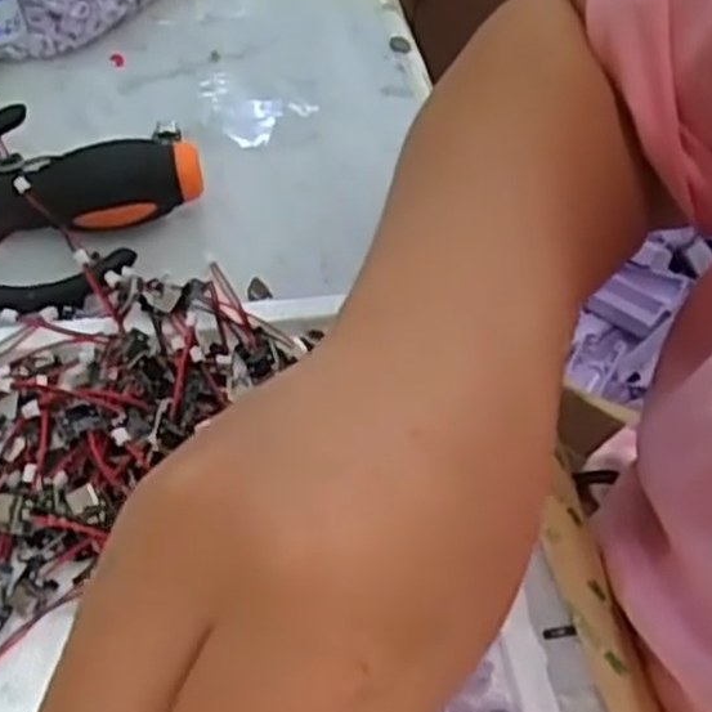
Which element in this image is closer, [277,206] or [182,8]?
[277,206]

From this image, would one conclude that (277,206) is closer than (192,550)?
No

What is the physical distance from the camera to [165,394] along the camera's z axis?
30.8 centimetres

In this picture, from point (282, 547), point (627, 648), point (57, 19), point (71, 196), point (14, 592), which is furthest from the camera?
point (57, 19)

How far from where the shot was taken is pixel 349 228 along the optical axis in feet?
1.281

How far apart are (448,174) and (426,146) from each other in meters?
0.026

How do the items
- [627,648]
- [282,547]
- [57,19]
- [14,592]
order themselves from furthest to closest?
[57,19] → [627,648] → [14,592] → [282,547]

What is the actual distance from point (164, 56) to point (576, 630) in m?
0.301

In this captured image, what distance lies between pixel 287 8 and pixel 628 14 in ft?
0.727

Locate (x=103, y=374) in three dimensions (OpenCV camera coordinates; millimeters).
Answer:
(-83, 6, 313)

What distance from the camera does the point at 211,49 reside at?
0.444m

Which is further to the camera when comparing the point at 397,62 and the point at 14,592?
the point at 397,62

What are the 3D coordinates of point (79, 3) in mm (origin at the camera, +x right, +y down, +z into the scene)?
(-126, -161, 428)

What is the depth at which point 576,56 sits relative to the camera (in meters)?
0.305

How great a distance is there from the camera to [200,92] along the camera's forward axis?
0.427 meters

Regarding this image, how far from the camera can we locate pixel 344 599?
0.495ft

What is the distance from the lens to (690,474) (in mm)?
251

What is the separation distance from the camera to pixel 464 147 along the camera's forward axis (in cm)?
30.6

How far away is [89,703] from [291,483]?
51 millimetres

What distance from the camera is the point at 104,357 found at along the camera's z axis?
317 mm

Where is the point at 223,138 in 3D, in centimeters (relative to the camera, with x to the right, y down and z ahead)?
(-5.7, -9.2, 40.7)

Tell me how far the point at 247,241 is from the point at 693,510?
0.651 ft

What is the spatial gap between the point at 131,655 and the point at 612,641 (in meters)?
0.185
